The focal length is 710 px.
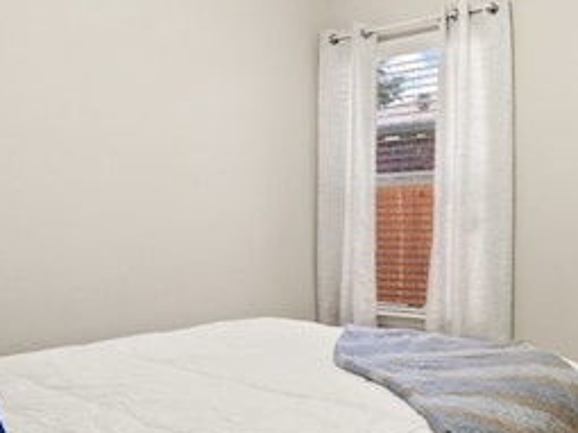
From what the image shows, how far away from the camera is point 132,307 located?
340 centimetres

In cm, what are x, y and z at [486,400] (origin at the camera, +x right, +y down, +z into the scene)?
(46, 42, 160)

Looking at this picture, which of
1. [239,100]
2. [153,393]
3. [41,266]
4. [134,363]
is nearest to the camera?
[153,393]

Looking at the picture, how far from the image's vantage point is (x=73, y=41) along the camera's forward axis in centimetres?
321

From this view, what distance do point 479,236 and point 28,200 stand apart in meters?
2.03

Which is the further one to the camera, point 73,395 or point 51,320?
point 51,320

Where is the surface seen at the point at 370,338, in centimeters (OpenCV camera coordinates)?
(28, 40, 235)

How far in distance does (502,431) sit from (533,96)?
7.39 ft

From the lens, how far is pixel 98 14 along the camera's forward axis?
329cm

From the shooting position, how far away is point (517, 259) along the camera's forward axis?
3394mm

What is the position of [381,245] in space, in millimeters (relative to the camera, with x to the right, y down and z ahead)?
(548, 167, 4076)

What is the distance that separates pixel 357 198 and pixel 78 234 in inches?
58.7

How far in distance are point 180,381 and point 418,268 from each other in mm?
2196

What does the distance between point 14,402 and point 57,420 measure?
23 cm

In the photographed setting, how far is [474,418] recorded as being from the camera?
1490mm

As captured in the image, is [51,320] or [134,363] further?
[51,320]

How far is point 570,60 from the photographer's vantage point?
3188mm

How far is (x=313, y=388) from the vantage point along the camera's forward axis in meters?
1.80

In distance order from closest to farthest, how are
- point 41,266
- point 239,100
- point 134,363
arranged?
point 134,363, point 41,266, point 239,100

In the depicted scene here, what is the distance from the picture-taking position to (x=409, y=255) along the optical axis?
13.0 ft

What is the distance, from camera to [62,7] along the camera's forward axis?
3.18 m

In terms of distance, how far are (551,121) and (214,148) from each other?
5.56ft

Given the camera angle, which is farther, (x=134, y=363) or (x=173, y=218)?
(x=173, y=218)
